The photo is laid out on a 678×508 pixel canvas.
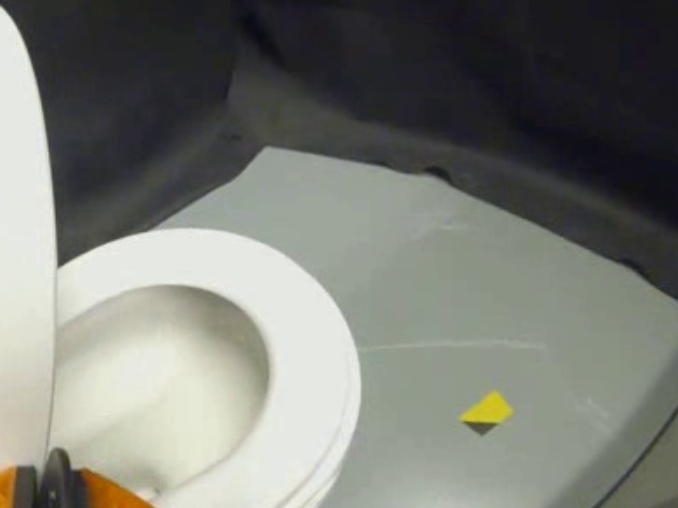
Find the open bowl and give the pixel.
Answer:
(210, 380)

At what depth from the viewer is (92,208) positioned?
0.965 m

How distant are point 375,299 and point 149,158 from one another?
52.1 centimetres

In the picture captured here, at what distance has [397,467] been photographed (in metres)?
0.685

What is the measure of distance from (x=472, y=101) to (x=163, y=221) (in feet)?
2.116

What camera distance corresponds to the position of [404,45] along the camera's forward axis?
970 millimetres

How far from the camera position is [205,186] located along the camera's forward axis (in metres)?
1.107

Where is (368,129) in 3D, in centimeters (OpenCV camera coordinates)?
(7.3, -27.7, 113.4)

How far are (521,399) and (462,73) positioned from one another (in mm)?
600

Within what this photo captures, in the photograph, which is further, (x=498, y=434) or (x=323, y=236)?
(x=323, y=236)

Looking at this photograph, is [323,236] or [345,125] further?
[345,125]

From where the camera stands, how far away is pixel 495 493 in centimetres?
66.4

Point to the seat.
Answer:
[314, 364]

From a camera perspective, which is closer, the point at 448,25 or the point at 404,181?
the point at 448,25

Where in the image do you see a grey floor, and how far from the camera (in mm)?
(489, 293), 880 mm

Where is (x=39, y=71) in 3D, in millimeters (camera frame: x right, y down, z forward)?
(-430, -327, 733)

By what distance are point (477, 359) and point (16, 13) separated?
869mm

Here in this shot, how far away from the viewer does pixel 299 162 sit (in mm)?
1067

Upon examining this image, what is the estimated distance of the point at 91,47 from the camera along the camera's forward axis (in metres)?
0.785

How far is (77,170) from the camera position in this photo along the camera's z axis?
0.894 metres
